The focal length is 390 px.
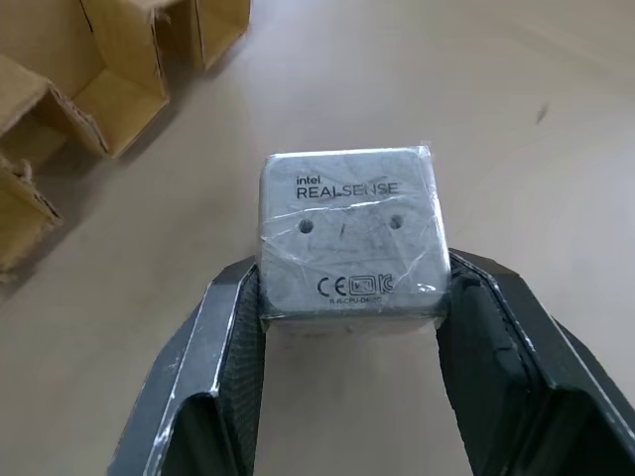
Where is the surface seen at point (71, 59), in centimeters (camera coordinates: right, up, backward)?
(-7.4, 5.4, -12.0)

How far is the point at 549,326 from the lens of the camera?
64 millimetres

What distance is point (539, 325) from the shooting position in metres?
0.064

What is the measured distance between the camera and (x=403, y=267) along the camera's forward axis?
0.083m

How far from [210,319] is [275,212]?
0.031m

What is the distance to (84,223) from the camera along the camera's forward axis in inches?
4.70

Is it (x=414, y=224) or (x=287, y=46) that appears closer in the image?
(x=414, y=224)

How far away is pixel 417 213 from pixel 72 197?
0.341ft

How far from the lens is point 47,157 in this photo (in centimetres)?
12.5

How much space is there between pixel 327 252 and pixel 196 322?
1.22 inches

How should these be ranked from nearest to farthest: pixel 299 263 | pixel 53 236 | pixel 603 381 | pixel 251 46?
pixel 603 381, pixel 299 263, pixel 53 236, pixel 251 46

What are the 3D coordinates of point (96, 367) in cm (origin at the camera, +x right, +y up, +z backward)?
(-5.7, -3.5, -10.3)

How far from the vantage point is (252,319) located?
80mm

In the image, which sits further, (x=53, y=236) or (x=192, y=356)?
(x=53, y=236)

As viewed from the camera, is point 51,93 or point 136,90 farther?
point 136,90

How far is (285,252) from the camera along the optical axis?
0.280 ft

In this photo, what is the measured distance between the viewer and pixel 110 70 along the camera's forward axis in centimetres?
13.2

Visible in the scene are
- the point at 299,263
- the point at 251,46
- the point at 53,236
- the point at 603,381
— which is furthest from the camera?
the point at 251,46

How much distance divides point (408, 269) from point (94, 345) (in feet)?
0.281

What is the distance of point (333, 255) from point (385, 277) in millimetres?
12

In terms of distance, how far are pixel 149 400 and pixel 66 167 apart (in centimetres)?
9.9

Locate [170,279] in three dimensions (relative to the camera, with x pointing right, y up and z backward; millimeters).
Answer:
(-41, -13, -114)

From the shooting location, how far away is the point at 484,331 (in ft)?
0.218
